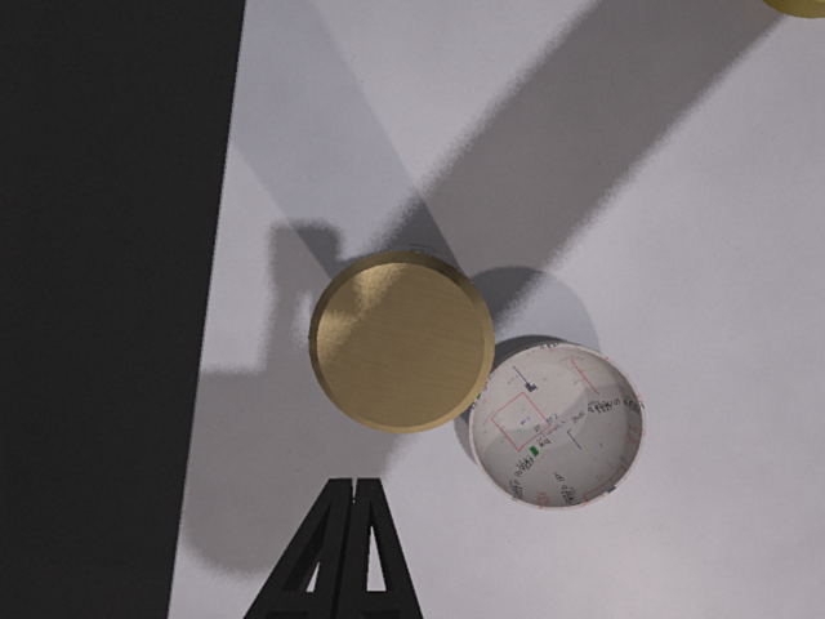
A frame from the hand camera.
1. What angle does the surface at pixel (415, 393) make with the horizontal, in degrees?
0
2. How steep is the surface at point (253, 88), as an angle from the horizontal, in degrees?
0
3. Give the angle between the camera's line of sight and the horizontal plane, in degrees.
81
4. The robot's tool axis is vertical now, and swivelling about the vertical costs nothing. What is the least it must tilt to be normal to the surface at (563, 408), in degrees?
0
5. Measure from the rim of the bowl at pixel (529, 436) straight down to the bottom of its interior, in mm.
34
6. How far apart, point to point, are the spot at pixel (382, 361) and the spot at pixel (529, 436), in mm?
161
